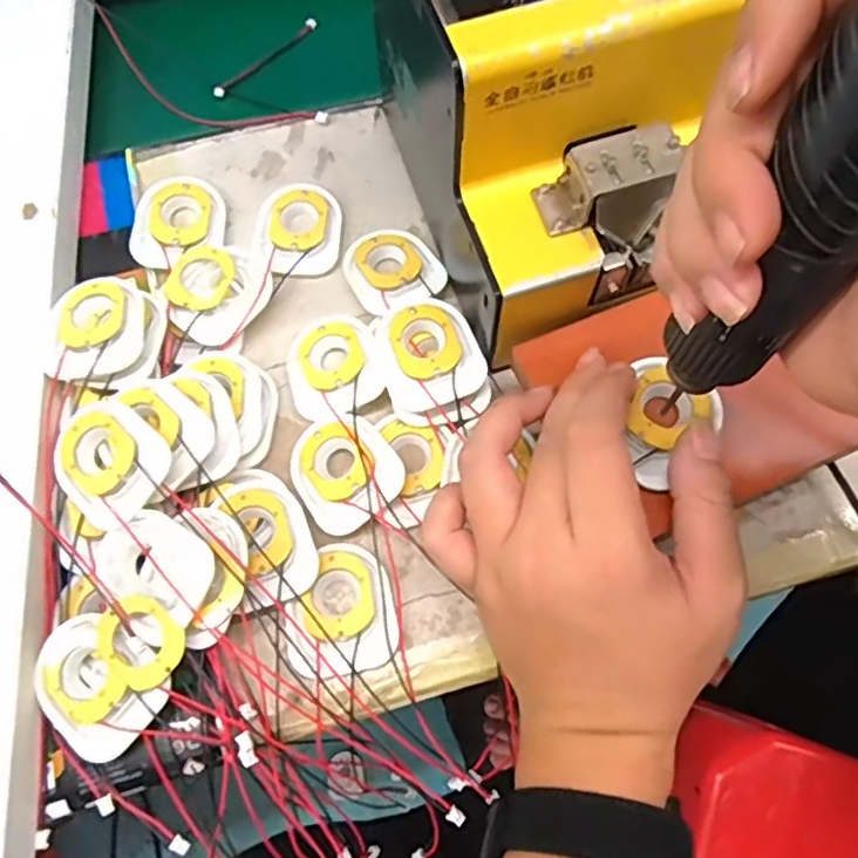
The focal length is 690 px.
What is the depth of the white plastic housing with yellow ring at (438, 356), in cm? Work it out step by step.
Edges: (411, 302), (447, 406)
True size ≈ 5.6 cm
Size in pixels = √((447 − 411)² + (406 − 302)²) = 110 px
Distance = focal length × true size / size in pixels = 690 × 5.6 / 110 = 35.1 cm
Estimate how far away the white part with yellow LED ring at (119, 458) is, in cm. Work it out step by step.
Edges: (67, 423), (147, 503)
True size ≈ 5.2 cm
Size in pixels = √((147 − 67)² + (503 − 423)²) = 113 px
Distance = focal length × true size / size in pixels = 690 × 5.2 / 113 = 31.8 cm
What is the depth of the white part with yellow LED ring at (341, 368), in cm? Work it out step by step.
Edges: (322, 318), (346, 414)
True size ≈ 5.1 cm
Size in pixels = √((346 − 322)² + (414 − 318)²) = 99 px
Distance = focal length × true size / size in pixels = 690 × 5.1 / 99 = 35.5 cm
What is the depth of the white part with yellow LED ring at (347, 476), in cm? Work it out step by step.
Edges: (307, 428), (377, 513)
True size ≈ 5.3 cm
Size in pixels = √((377 − 307)² + (513 − 428)²) = 110 px
Distance = focal length × true size / size in pixels = 690 × 5.3 / 110 = 33.2 cm
